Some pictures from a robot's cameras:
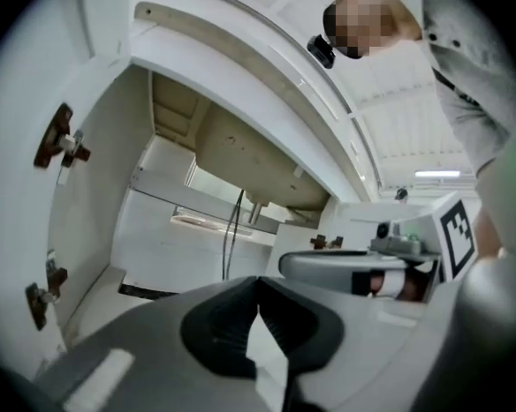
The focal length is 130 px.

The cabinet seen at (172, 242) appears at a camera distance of 508 millimetres.
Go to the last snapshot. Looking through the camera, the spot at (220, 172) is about 407 millimetres away.
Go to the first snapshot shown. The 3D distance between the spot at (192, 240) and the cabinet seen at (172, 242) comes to 87 millimetres.
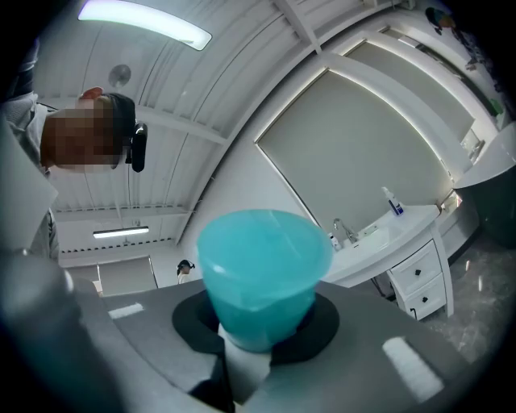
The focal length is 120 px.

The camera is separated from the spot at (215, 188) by 2079 millimetres.
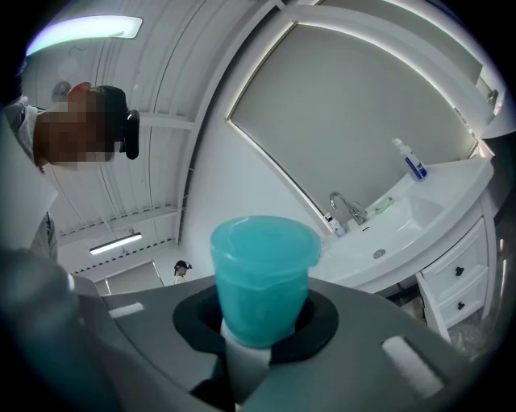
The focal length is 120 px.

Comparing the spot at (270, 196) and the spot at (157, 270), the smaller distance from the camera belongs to the spot at (270, 196).
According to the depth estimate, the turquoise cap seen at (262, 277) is 55 millimetres from the camera.
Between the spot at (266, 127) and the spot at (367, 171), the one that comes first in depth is the spot at (367, 171).
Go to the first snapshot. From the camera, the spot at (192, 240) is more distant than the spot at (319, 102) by 334 millimetres.
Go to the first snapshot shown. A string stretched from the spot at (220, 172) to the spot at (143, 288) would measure 623 millimetres.
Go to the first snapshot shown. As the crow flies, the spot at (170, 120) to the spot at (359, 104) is 566 millimetres.
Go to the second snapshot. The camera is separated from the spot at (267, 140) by 1576 millimetres.
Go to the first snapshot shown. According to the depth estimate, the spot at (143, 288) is 421 millimetres from the camera.
